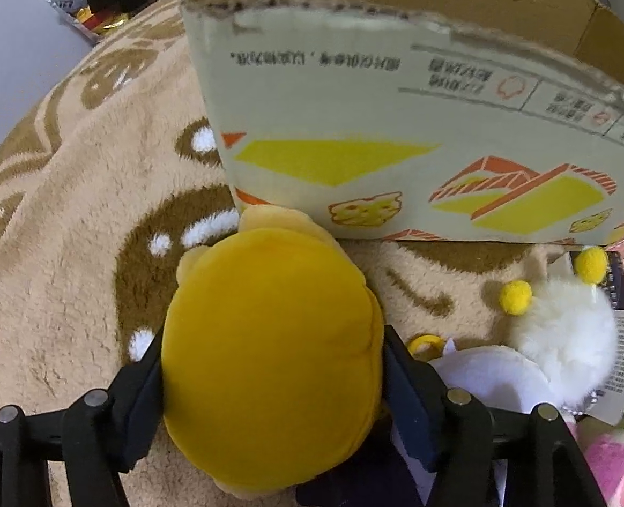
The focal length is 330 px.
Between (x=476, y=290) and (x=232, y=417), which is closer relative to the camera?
(x=232, y=417)

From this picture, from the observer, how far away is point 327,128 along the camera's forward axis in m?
0.08

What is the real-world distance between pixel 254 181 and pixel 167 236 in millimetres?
75

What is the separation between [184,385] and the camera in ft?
0.28

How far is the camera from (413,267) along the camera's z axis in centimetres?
15.6

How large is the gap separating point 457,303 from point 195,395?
0.405 ft

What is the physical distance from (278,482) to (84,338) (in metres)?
0.12

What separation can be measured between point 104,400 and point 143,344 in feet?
0.24

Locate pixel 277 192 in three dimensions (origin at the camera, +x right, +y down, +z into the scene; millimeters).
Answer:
(-12, -21, 112)

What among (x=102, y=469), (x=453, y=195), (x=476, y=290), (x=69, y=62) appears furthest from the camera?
(x=69, y=62)

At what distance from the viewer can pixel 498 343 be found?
0.460 ft

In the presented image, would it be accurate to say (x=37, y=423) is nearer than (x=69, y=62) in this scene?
Yes

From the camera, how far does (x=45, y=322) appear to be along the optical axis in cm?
13.5

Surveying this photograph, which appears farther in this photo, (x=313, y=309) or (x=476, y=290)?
(x=476, y=290)

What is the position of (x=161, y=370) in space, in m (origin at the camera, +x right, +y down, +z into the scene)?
(-0.044, 0.035, 0.087)

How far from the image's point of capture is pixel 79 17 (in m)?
0.59

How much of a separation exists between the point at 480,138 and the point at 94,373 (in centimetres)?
18.4

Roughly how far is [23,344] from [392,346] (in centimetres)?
19.0

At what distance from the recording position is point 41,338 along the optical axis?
0.13 m

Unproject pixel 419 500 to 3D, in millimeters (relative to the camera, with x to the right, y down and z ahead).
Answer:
(37, 78, 80)

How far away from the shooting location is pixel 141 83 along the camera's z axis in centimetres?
19.9

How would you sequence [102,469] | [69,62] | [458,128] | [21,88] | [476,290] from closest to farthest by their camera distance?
1. [102,469]
2. [458,128]
3. [476,290]
4. [21,88]
5. [69,62]

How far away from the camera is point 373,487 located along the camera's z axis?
0.289ft
